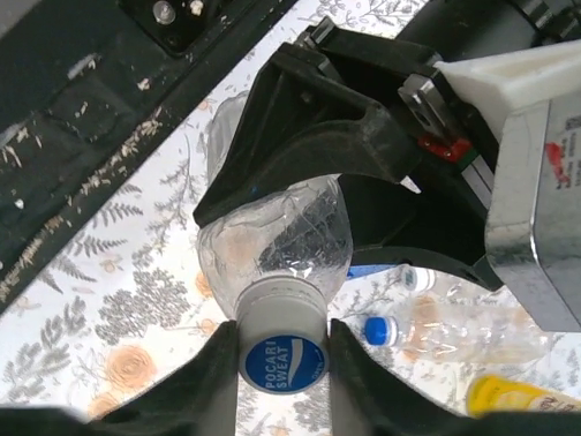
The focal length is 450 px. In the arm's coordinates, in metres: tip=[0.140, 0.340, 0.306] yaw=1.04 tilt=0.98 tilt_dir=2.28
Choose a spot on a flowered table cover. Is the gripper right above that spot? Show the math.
Flowered table cover: at (120, 308)
Spot straight below the gripper: (286, 330)
Error right in the picture: about -0.028 m
Error up in the picture: about -0.005 m (measured in the arm's xy plane; from this camera angle, the point appears above the landing spot)
Picture right, in the arm's axes = (cos(yaw), sin(yaw)) = (cos(1.04), sin(1.04)) = (0.506, 0.862)
Picture up, in the arm's axes = (-sin(yaw), cos(yaw)) = (-0.862, 0.506)
Move = error right * picture right + error up * picture up = -0.028 * (0.506, 0.862) + (-0.005) * (-0.862, 0.506) = (-0.010, -0.027) m
New position = tip + move = (0.140, 0.340) + (-0.010, -0.027) = (0.130, 0.313) m
Distance to move = sqrt((-0.010)^2 + (-0.027)^2) = 0.029 m
Lined up (within 0.02 m)? 0.029 >= 0.02, so no
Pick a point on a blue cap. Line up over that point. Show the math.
Blue cap: at (376, 325)
Spot straight below the gripper: (286, 330)
Error right in the picture: about 0.221 m
Error up in the picture: about -0.027 m
Picture right, in the arm's axes = (cos(yaw), sin(yaw)) = (cos(1.04), sin(1.04)) = (0.506, 0.862)
Picture up, in the arm's axes = (-sin(yaw), cos(yaw)) = (-0.862, 0.506)
Move = error right * picture right + error up * picture up = 0.221 * (0.506, 0.862) + (-0.027) * (-0.862, 0.506) = (0.135, 0.177) m
New position = tip + move = (0.140, 0.340) + (0.135, 0.177) = (0.275, 0.517) m
Distance to move = sqrt(0.135^2 + 0.177^2) = 0.223 m
Lined up before the move (within 0.02 m)? 0.223 >= 0.02, so no
